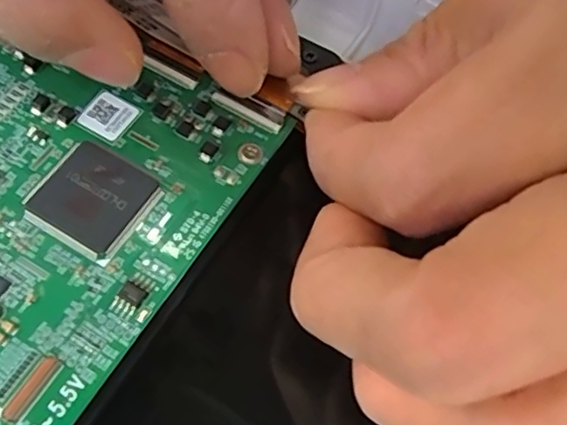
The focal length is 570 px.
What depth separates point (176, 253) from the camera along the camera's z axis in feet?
0.362

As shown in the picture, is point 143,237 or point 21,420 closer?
point 21,420

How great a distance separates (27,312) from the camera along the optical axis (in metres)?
0.100

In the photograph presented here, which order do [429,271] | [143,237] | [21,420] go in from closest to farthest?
[429,271]
[21,420]
[143,237]

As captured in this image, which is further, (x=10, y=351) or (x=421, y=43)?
(x=421, y=43)

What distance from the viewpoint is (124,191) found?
114mm

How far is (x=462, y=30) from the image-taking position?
0.374 ft

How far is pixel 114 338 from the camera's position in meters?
0.100

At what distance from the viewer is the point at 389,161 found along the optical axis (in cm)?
8.8

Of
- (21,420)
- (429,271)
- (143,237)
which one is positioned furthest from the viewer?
(143,237)

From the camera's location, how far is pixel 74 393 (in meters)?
0.094

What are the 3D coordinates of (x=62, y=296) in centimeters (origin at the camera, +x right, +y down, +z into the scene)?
(-4.2, 1.6, 10.3)

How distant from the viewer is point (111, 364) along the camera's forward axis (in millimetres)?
98

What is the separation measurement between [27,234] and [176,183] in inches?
1.24

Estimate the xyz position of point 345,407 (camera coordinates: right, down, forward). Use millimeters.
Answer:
(13, 41, 117)

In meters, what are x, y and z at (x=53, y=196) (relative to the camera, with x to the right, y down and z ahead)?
(-0.047, -0.003, 0.112)

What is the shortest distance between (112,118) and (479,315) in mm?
90

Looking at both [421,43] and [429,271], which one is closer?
[429,271]

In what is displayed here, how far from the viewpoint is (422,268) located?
0.072 metres

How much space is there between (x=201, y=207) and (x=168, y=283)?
0.018 meters

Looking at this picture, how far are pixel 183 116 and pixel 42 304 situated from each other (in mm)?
51

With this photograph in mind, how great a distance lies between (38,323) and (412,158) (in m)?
0.071
